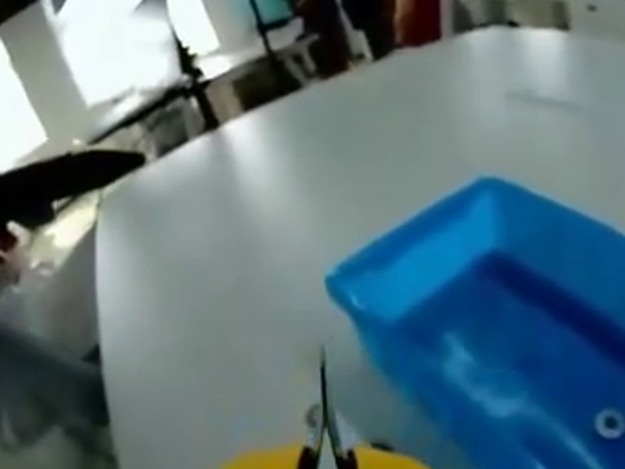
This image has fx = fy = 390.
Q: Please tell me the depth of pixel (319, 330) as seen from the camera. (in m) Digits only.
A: 0.234
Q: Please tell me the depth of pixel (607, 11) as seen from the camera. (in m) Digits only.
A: 1.514
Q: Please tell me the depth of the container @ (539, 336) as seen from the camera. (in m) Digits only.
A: 0.174
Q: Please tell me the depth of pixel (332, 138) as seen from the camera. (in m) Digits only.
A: 0.501
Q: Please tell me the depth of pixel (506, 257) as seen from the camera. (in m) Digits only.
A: 0.220
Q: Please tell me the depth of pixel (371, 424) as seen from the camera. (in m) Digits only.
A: 0.172
